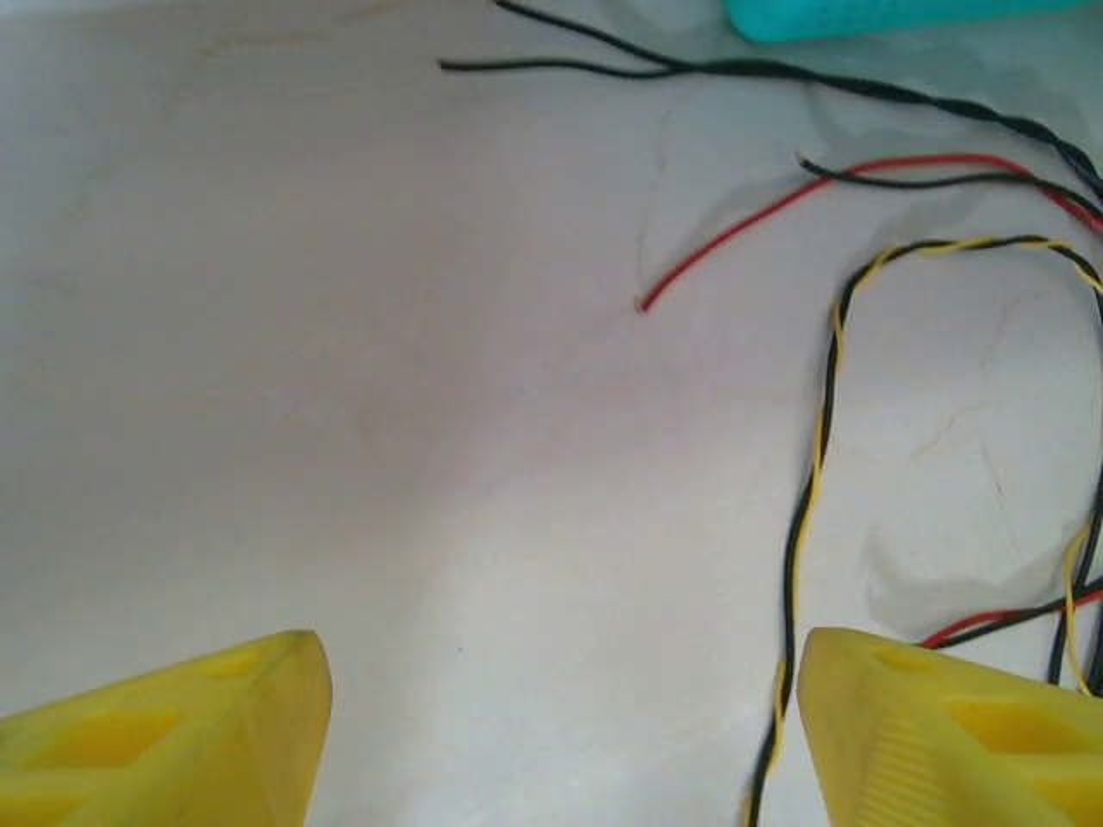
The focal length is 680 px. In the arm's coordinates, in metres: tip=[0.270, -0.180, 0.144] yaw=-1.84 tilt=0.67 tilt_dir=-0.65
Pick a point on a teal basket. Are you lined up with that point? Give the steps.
Teal basket: at (795, 26)
Where the gripper would land if lowered vertically: (449, 586)
Offset right in the picture ≈ 0.121 m
Offset up in the picture ≈ 0.203 m
Picture right, in the arm's axes = (cos(yaw), sin(yaw)) = (cos(-1.84), sin(-1.84)) = (-0.266, -0.964)
Picture up, in the arm's axes = (-sin(yaw), cos(yaw)) = (0.964, -0.266)
Move = offset right × picture right + offset up × picture up = 0.121 × (-0.266, -0.964) + 0.203 × (0.964, -0.266) = (0.164, -0.171) m
New position = tip + move = (0.270, -0.180) + (0.164, -0.171) = (0.434, -0.351) m
Length of the move = √(0.164² + (-0.171)²) = 0.237 m
Lined up (within 0.02 m)? 0.237 ≥ 0.02, so no
